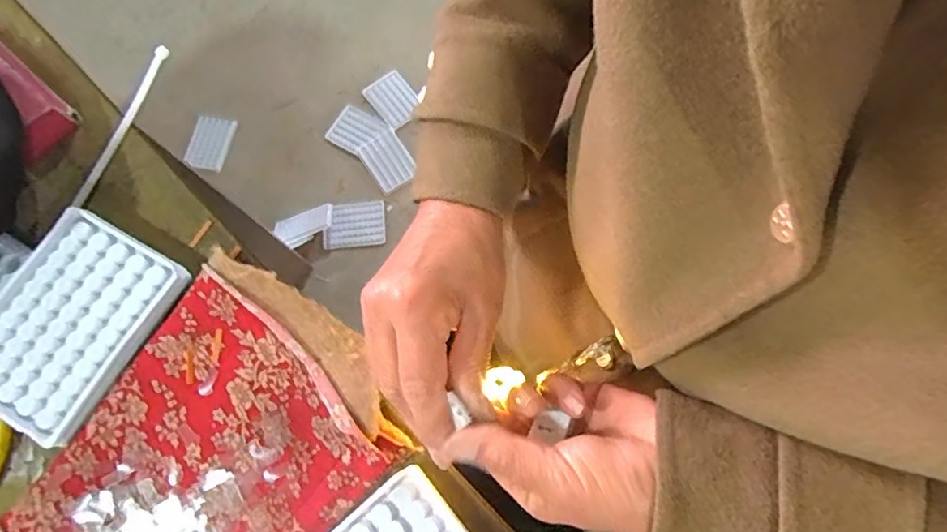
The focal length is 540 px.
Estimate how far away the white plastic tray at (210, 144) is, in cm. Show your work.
Opposite edges: (219, 117), (199, 169)
Real span: about 12.1 cm
Apparent span = sqrt((219 - 199)^2 + (169 - 117)^2) = 56 px
Distance from the camera = focal length * real span / apparent span = 540 * 12.1 / 56 = 116.7 cm
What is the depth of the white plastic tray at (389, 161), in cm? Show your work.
Opposite edges: (373, 138), (405, 184)
Real span: about 12.1 cm
Apparent span = sqrt((405 - 373)^2 + (184 - 138)^2) = 56 px
Distance from the camera = focal length * real span / apparent span = 540 * 12.1 / 56 = 116.7 cm
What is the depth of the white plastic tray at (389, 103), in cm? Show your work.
Opposite edges: (377, 79), (409, 121)
Real span: about 11.8 cm
Apparent span = sqrt((409 - 377)^2 + (121 - 79)^2) = 53 px
Distance from the camera = focal length * real span / apparent span = 540 * 11.8 / 53 = 120.2 cm
